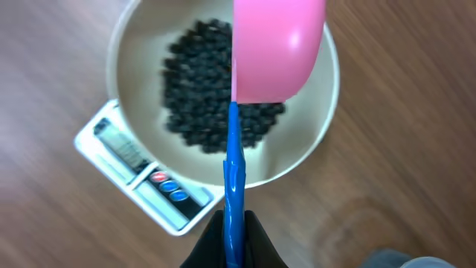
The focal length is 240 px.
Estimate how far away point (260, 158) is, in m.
0.220
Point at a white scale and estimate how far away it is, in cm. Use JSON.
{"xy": [175, 202], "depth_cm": 25.6}
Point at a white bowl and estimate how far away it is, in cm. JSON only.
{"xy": [156, 19], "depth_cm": 18.9}
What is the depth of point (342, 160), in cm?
29.6
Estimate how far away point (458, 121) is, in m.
0.312
